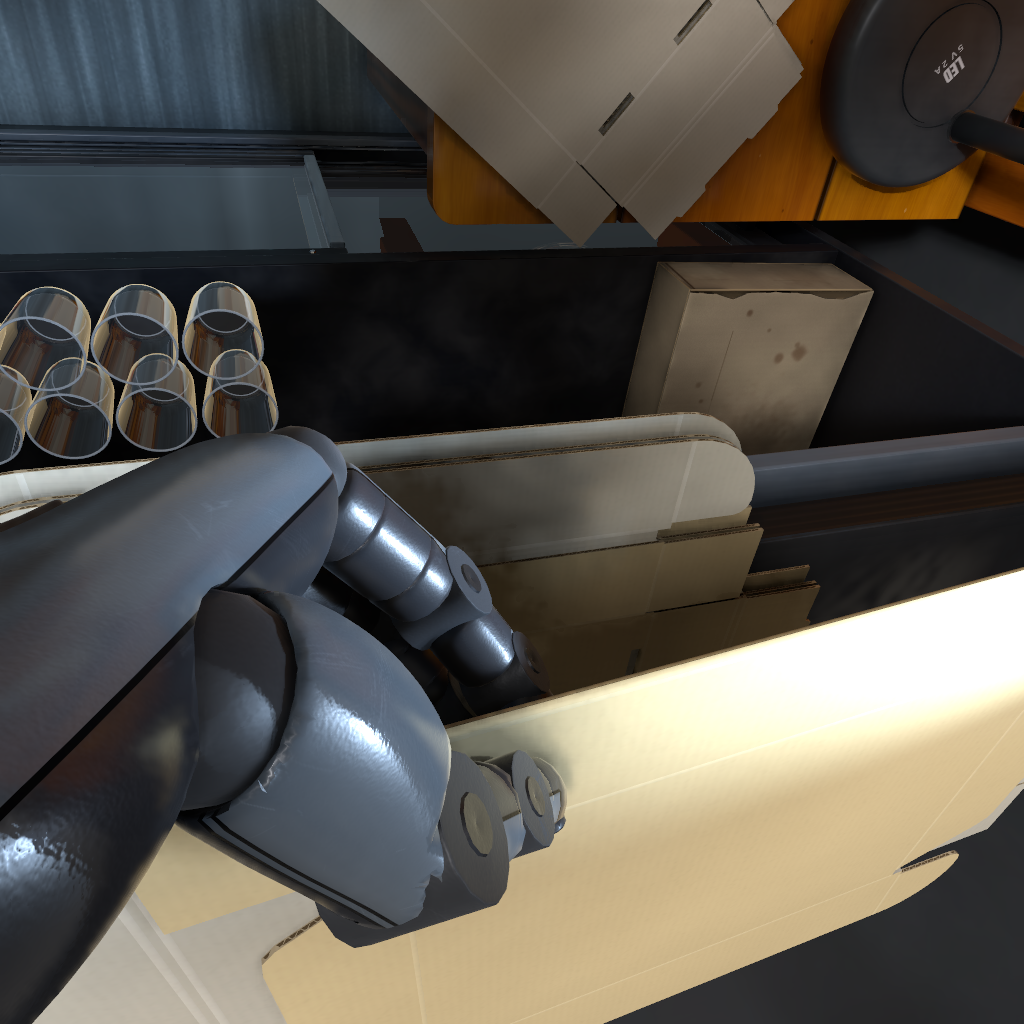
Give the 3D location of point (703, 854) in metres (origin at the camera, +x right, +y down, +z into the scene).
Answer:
(0.062, 0.110, 0.244)

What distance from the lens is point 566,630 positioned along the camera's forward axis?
0.339 meters

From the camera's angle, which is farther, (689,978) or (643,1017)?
(643,1017)

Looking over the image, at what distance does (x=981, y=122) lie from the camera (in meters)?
0.570

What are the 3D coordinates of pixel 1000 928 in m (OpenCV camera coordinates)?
(0.396, 0.338, 0.615)

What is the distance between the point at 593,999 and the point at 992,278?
2.700 feet

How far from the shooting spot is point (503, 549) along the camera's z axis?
29.9cm

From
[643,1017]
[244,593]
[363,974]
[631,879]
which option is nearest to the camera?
[244,593]

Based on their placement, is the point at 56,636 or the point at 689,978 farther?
the point at 689,978

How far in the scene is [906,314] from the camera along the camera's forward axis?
2.079 ft

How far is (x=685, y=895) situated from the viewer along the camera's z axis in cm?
26.4

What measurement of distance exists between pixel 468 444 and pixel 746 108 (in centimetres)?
44.3

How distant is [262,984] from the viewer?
0.200 metres

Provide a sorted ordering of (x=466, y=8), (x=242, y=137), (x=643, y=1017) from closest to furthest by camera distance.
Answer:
(x=466, y=8)
(x=643, y=1017)
(x=242, y=137)

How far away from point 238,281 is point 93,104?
45.9 cm

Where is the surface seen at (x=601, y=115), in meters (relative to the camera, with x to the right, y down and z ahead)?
(0.063, -0.280, 0.535)

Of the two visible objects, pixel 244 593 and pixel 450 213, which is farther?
pixel 450 213

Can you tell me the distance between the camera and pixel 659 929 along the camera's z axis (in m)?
0.278

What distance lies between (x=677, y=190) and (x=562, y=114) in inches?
4.46

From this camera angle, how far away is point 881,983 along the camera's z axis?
0.575 metres

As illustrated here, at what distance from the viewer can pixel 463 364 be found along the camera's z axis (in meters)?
0.660

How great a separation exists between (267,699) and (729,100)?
60.1 cm

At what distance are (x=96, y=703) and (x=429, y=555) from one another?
0.093 meters
